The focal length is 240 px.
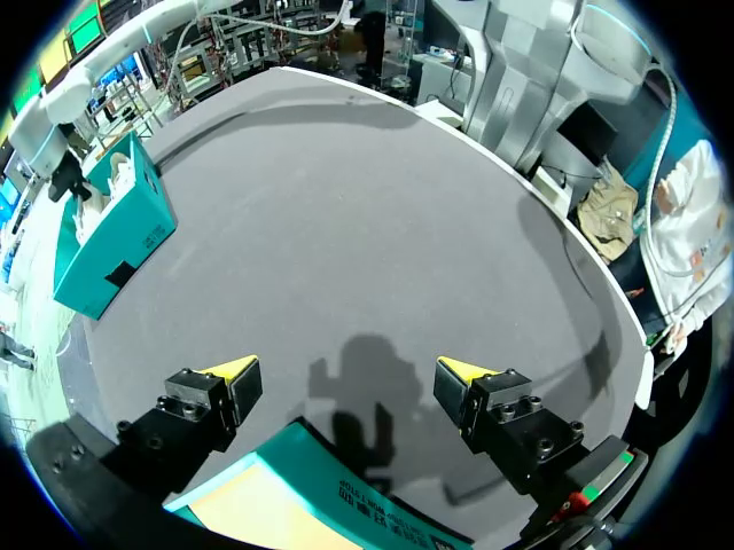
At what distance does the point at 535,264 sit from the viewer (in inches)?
13.84

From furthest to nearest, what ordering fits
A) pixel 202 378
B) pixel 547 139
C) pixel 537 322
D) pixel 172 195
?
pixel 547 139 → pixel 172 195 → pixel 537 322 → pixel 202 378

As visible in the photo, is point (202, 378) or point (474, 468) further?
point (474, 468)

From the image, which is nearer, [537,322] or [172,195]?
[537,322]

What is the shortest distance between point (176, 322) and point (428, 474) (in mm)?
426

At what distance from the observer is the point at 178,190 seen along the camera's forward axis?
40.6cm

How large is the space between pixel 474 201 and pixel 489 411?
418mm

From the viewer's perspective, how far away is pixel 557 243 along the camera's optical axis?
1.229 feet

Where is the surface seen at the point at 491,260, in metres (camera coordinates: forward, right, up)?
(0.350, 0.212, 0.022)

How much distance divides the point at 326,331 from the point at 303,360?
0.05 meters

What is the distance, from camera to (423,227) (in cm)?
37.0

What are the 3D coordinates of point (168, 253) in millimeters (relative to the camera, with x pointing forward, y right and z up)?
(343, -352, 38)

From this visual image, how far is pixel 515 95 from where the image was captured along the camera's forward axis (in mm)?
444

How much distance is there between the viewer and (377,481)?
0.22m

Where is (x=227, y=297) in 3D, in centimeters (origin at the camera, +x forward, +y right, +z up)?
(31.6, -19.2, -3.3)

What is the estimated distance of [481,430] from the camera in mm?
63

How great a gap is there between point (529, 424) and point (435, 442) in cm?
26.2

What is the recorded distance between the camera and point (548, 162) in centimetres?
76.5

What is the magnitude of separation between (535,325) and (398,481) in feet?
1.00

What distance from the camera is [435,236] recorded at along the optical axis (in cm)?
36.4

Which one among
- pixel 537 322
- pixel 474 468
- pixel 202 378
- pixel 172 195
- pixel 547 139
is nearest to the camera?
pixel 202 378

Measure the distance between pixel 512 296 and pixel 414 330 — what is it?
173 mm

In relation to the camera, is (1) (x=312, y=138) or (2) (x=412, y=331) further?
(1) (x=312, y=138)
